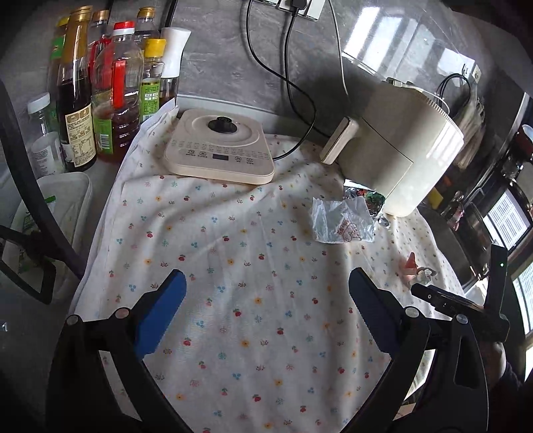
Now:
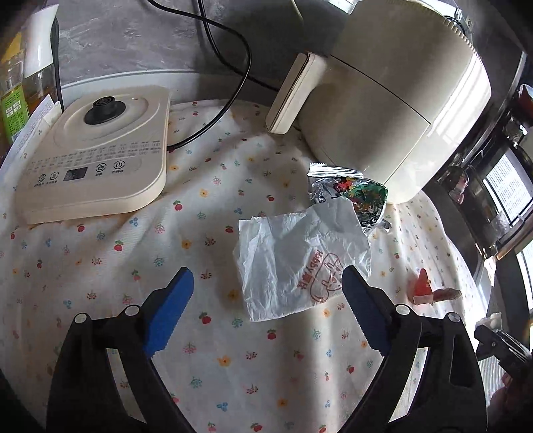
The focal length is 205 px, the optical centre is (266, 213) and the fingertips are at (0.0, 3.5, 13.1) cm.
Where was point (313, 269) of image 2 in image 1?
[344, 226]
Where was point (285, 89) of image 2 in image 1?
[334, 138]
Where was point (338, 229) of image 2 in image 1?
[357, 213]
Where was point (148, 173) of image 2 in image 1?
[267, 169]
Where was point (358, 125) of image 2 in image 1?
[372, 162]
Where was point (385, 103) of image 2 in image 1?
[388, 150]
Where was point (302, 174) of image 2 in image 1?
[339, 187]
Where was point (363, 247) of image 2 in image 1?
[369, 223]
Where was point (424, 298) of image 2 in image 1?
[411, 270]
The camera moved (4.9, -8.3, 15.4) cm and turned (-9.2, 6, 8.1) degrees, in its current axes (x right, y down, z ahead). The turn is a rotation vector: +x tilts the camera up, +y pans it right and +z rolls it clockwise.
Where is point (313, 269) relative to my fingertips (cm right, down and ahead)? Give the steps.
In image 1: (344, 226)
Lens distortion: small
With the camera's turn undone = (344, 226) rotated by (9.2, -6, -8.1) degrees = (319, 184)
Shift in y = 184 - 269 = -85 px
Pixels from centre = 184 - 213 = -29 px
Depth = (focal length · move down - pixels from centre · move ahead) / shift = (205 · (-8.3) - (-29) · 15.4) / (-85) = (-1701.5 - (-446.6)) / (-85) = -1254.9 / (-85) = 14.8 cm
Right of the camera ≈ 3.6 cm
Down from the camera ≈ 4.2 cm
Offset = (right, down, depth) - fingertips = (3.6, 4.2, 14.8) - (0.0, 3.5, 13.1) = (3.6, 0.7, 1.7) cm
Would closing now pinch that exact spot? maybe
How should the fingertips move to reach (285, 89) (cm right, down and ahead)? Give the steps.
In image 1: (334, 138)
Lens distortion: too large to triangulate
Depth by eye ≈ 20.1 cm
Right of the camera ≈ 2.3 cm
Down from the camera ≈ -14.1 cm
Offset = (right, down, depth) - fingertips = (2.3, -14.1, 20.1) - (0.0, 3.5, 13.1) = (2.3, -17.6, 7.0) cm
Would closing now pinch that exact spot? no
